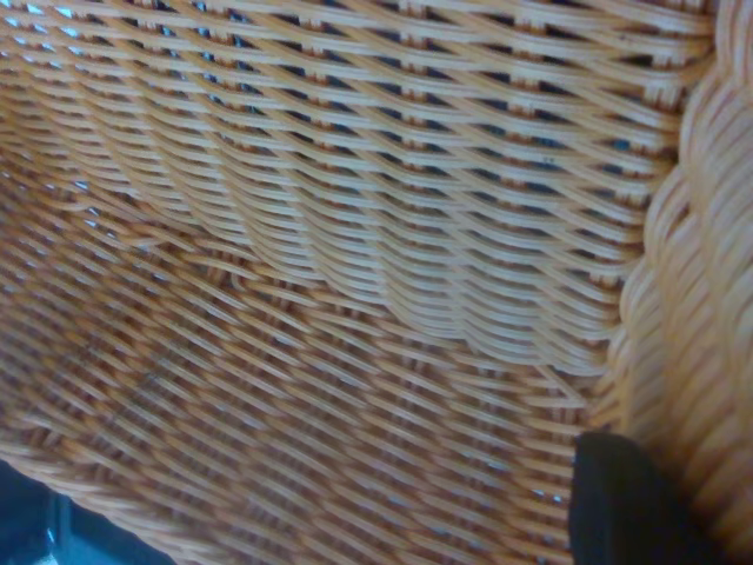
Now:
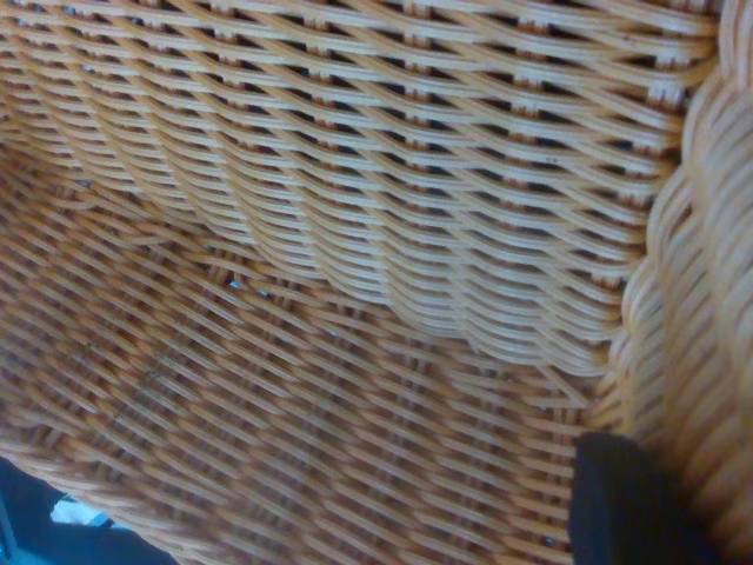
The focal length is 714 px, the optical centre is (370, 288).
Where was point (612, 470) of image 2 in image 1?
on the gripper
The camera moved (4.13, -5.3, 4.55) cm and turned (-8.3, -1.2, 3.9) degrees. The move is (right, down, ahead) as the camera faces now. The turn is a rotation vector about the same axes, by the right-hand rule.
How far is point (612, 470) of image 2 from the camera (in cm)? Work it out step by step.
Same point in image 1: it moves with the camera, so can't triangulate
Estimated depth ≈ 10.7 cm
